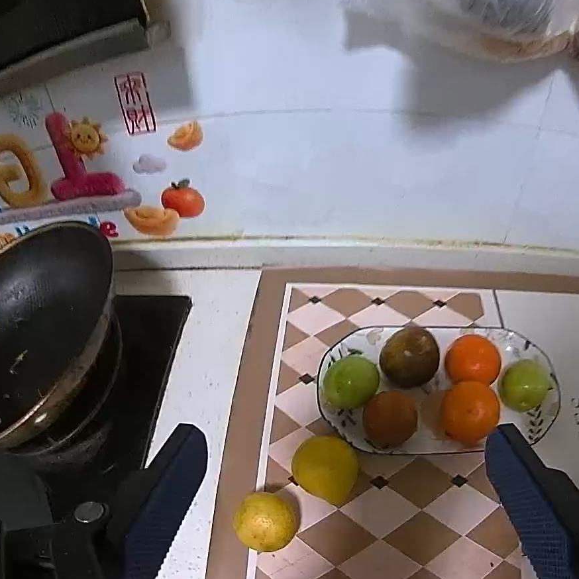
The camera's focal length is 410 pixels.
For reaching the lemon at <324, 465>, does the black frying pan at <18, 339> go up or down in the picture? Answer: down
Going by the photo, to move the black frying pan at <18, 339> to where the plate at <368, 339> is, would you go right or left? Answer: right
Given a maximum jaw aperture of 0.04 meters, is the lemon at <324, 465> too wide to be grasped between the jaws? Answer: yep
